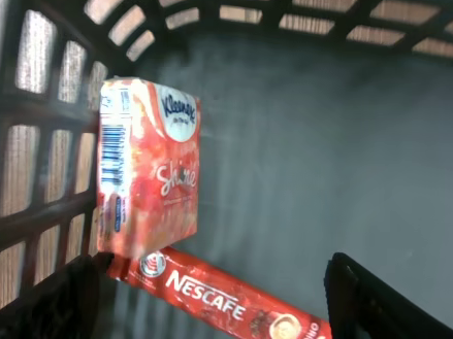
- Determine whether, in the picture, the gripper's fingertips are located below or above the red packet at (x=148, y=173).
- Below
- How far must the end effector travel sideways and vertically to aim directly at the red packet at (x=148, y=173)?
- Left: 0.027 m / up: 0.004 m
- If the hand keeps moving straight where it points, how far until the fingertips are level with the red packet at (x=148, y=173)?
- Approx. 0.050 m
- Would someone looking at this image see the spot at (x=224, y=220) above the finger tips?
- Yes
